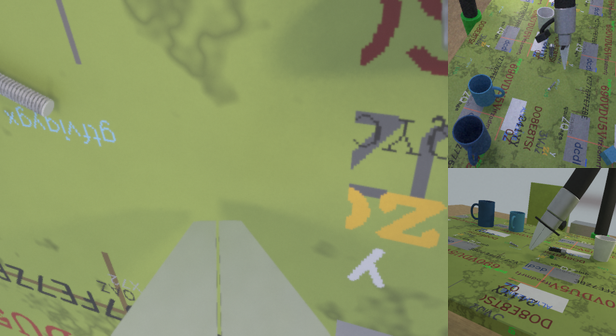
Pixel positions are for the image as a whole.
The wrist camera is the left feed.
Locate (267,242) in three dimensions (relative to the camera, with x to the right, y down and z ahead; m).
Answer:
(0.014, 0.023, 0.149)

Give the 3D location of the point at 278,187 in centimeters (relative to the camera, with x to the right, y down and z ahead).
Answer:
(1.5, 0.5, 13.2)

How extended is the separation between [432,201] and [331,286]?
0.159 ft

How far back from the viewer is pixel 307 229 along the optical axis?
13.8 centimetres

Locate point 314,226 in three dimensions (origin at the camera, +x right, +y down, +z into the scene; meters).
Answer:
(0.026, 0.017, 0.136)

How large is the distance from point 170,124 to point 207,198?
28mm

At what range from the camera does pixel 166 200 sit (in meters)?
0.156

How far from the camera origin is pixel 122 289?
0.683 feet

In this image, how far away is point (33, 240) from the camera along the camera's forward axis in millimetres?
213

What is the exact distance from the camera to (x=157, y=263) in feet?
0.599

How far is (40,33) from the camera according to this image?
0.430ft

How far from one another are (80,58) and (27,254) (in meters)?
0.130

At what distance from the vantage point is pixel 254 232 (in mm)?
148

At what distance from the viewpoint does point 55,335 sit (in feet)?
0.918

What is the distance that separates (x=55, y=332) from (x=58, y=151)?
160mm

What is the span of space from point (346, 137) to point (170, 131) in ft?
0.164

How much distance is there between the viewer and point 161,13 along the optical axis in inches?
4.39

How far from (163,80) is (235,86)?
21 mm
